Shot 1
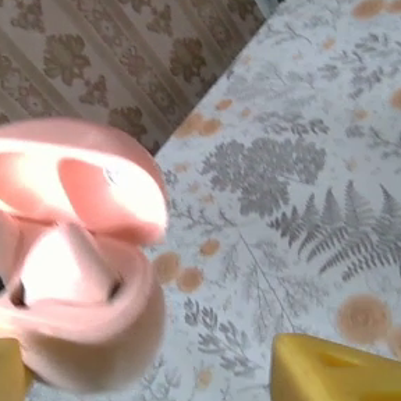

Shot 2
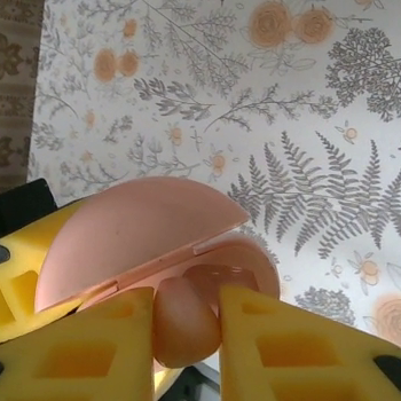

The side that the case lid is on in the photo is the left.
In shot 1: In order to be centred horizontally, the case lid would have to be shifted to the right.
